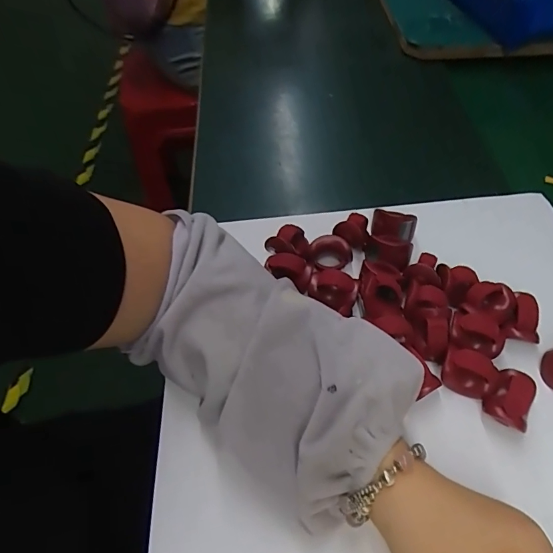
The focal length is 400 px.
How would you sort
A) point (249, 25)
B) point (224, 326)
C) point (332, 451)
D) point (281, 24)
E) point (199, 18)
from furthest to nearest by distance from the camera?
point (199, 18) → point (281, 24) → point (249, 25) → point (224, 326) → point (332, 451)

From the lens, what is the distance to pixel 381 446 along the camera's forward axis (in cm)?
21.5

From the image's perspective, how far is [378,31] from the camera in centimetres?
54.9

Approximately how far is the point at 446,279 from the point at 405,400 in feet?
0.41

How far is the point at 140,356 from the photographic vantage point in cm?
29.0

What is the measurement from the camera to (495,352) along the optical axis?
28.7 cm

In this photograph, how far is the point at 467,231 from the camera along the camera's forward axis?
412 millimetres

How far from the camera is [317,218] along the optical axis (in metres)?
0.40

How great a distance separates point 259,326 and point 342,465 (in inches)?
3.59

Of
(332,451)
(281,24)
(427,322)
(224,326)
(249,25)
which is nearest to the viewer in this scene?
(332,451)

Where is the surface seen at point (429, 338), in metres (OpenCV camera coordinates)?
(0.114, 0.047, 0.286)

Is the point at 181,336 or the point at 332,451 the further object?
the point at 181,336

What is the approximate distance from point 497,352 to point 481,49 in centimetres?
44.6

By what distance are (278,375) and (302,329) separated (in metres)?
0.03

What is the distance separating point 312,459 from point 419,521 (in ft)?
0.20

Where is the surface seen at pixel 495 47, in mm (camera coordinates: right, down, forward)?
(295, -308, 517)

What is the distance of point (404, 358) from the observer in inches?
9.03

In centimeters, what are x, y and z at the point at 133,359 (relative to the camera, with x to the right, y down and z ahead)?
(-9.8, 5.9, 29.3)

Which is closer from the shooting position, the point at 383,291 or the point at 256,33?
the point at 383,291

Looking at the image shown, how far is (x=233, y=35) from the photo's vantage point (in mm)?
557

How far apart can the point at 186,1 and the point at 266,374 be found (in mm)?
889

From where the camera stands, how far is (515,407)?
0.25 m
